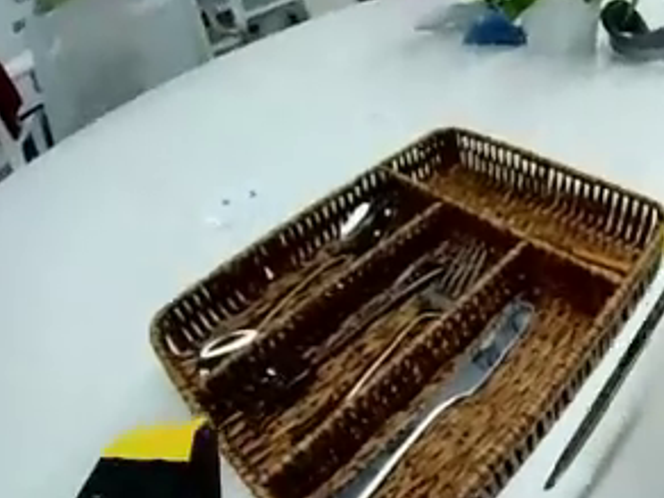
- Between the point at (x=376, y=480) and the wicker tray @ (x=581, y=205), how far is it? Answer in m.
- 0.29 meters.
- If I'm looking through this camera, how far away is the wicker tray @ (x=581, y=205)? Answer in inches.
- 15 inches.
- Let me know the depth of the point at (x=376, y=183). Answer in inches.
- 17 inches.
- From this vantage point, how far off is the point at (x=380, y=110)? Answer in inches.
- 26 inches.
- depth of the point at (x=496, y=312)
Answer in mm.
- 334 millimeters.
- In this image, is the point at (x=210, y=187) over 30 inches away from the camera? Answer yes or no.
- No.
